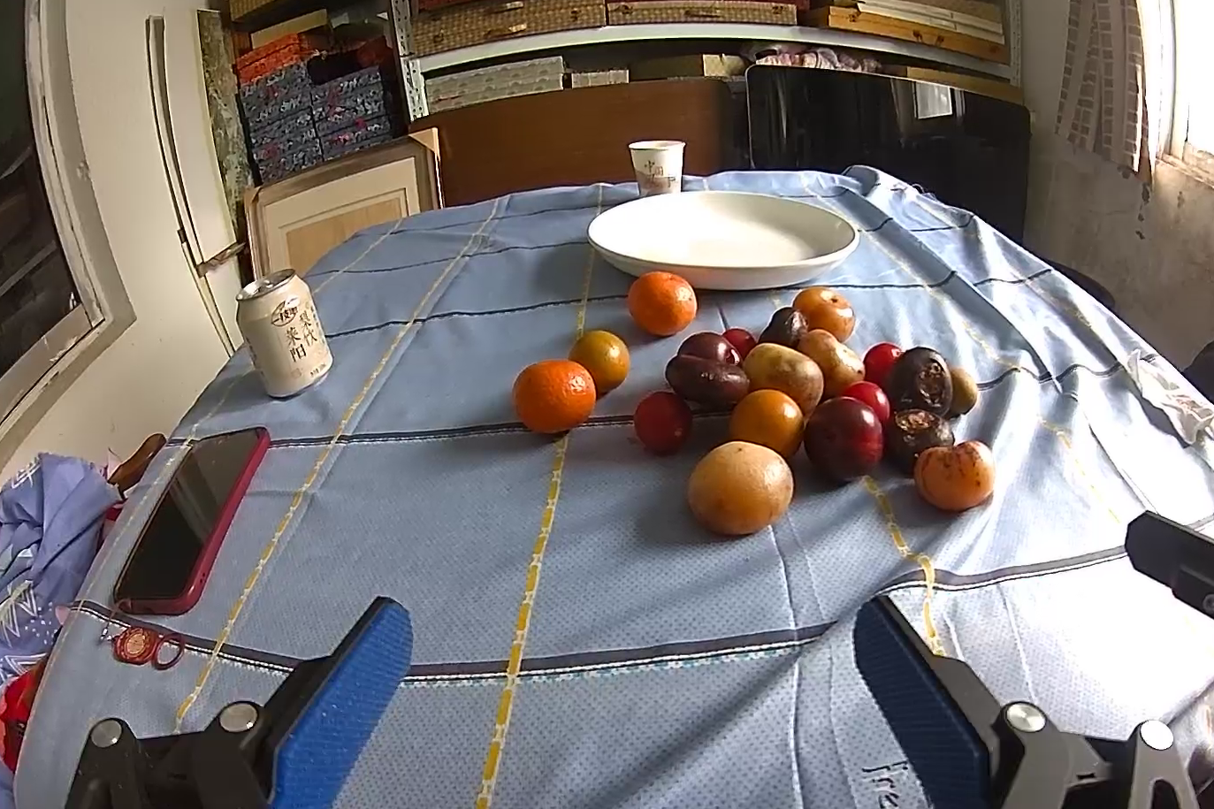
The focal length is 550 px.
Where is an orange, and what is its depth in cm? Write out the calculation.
Location: (553, 394)
Endpoints: (513, 396), (595, 396)
Apparent size = 595 - 513 = 82 px
Physical size: about 4.5 cm
Depth = focal length * physical size / apparent size = 550 * 4.5 / 82 = 30.2 cm
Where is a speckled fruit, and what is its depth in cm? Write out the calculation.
Location: (739, 486)
Endpoints: (698, 519), (781, 457)
Apparent size = sqrt((781 - 698)^2 + (519 - 457)^2) = 104 px
Physical size: about 4.5 cm
Depth = focal length * physical size / apparent size = 550 * 4.5 / 104 = 23.8 cm
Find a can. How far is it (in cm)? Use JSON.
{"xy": [278, 318], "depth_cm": 33.7}
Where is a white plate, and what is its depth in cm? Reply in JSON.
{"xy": [720, 239], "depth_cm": 53.5}
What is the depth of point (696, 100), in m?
1.274
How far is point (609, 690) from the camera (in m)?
0.171
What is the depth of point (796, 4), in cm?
111.8
